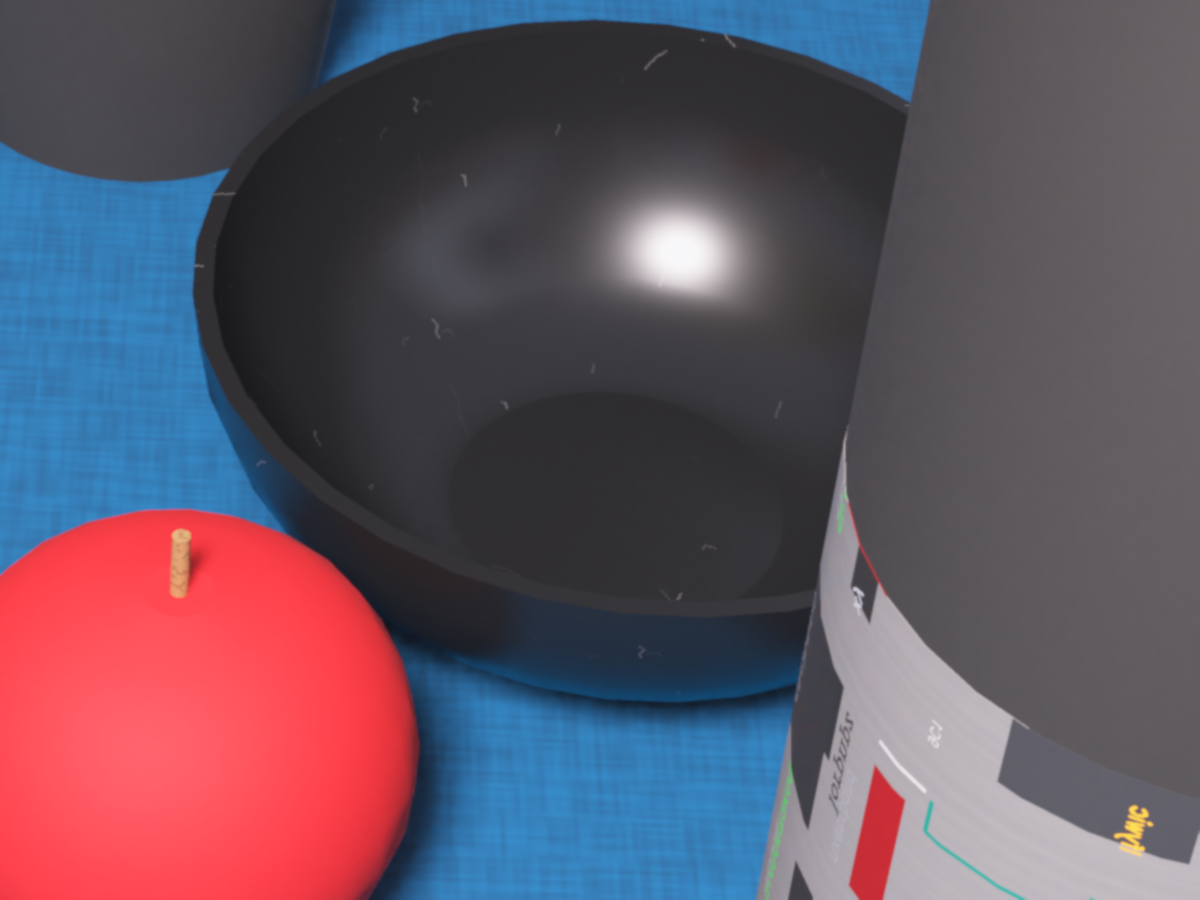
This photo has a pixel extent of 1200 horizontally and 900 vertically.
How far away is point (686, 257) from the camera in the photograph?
668mm

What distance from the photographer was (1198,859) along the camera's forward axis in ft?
1.32

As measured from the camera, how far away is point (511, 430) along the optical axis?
2.130ft

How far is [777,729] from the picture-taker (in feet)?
2.01

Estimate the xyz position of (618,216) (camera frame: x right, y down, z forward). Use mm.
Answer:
(3, -38, 668)

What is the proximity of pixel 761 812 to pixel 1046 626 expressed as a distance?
0.21m

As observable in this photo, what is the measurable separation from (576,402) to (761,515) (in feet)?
0.12

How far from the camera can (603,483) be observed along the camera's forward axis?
642mm

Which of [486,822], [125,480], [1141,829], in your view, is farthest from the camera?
[125,480]

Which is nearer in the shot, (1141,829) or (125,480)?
(1141,829)

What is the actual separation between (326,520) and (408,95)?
0.10 metres

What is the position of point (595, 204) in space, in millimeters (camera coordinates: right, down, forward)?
(-1, -40, 668)

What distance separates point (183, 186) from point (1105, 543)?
336 mm

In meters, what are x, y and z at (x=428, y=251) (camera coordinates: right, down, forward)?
(-0.028, -0.032, 0.658)

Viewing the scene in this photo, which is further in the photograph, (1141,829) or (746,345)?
(746,345)

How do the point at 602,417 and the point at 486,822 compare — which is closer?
the point at 486,822

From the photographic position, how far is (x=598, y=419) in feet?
2.14

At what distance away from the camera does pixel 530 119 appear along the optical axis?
66.2 cm

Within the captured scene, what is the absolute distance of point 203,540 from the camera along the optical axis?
1.784ft

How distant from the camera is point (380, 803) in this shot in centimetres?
54.0

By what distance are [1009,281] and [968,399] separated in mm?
17

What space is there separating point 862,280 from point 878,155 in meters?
0.02

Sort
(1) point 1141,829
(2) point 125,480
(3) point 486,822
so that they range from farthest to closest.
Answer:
(2) point 125,480 > (3) point 486,822 > (1) point 1141,829
